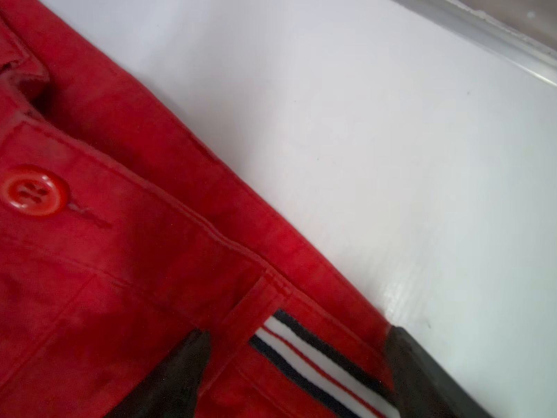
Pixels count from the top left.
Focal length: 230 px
**Which is closer to the camera if you compare point (541, 30) and point (58, 149)? Format: JSON**
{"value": "point (58, 149)"}

**How far back from the lens is point (347, 116) in centimetres? Format: JSON**
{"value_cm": 10.9}

**What's the distance to point (433, 45) from the camera position in centimetres? Format: JSON**
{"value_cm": 10.6}

**Where along the depth axis is point (234, 289), counting from the camera in centimetres? Format: JSON**
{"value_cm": 9.6}

**Give me the depth of point (260, 356). [centimetres] Format: JSON**
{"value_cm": 9.7}

